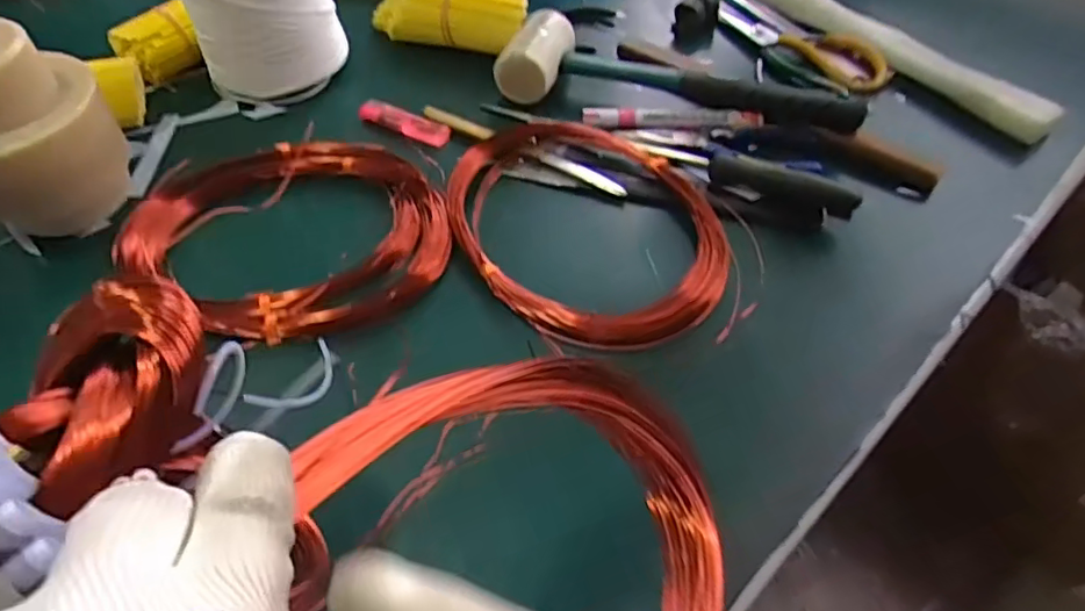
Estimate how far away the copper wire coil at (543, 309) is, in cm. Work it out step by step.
Endpoints: (453, 234), (725, 234)
Real span ≈ 19.0 cm
Apparent span = 725 − 453 = 272 px
Focal length ≈ 680 px
Distance from the camera = focal length × real span / apparent span = 680 × 19.0 / 272 = 47.5 cm
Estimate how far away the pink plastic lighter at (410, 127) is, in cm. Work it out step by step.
Endpoints: (360, 106), (449, 141)
Real span ≈ 7.8 cm
Apparent span = √((449 − 360)² + (141 − 106)²) = 96 px
Distance from the camera = focal length × real span / apparent span = 680 × 7.8 / 96 = 55.2 cm
